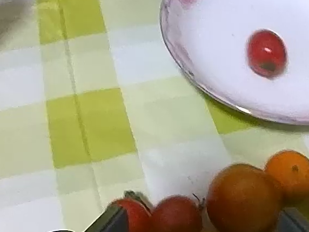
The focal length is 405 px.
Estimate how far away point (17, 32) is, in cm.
30.4
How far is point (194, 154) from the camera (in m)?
0.26
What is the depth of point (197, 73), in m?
0.27
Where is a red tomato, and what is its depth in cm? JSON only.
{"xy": [266, 52], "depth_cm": 28.2}
